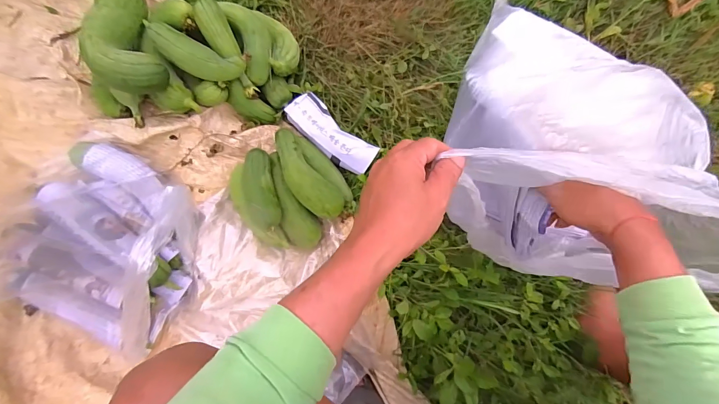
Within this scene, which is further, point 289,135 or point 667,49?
point 667,49

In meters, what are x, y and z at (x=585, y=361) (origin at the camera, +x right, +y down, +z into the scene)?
(0.354, 0.251, 0.561)

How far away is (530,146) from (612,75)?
0.220 metres

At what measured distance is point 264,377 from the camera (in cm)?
24.0

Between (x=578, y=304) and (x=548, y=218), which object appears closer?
(x=548, y=218)

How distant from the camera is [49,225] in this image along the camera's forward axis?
1.889 ft

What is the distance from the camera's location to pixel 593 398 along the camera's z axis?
52.8cm

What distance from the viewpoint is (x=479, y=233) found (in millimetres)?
510

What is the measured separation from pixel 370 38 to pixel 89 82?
54.1 cm

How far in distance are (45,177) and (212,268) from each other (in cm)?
30.6

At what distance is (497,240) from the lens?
539 mm

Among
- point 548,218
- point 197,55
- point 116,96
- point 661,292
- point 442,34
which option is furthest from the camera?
point 442,34

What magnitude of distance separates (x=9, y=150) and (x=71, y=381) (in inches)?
16.30

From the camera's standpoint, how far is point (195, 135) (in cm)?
66.8

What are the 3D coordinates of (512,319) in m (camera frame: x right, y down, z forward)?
(0.253, 0.195, 0.595)

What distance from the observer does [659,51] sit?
2.310 ft

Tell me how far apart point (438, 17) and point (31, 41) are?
30.96 inches

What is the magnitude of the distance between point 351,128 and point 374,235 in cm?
43.9

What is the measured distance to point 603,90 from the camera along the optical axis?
0.501m

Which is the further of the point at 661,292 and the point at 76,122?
the point at 76,122

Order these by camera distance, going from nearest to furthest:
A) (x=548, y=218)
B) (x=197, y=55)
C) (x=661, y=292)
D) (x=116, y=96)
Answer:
1. (x=661, y=292)
2. (x=548, y=218)
3. (x=197, y=55)
4. (x=116, y=96)

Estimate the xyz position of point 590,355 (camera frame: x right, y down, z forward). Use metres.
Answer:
(0.363, 0.241, 0.562)

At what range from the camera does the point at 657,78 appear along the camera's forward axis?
500 mm
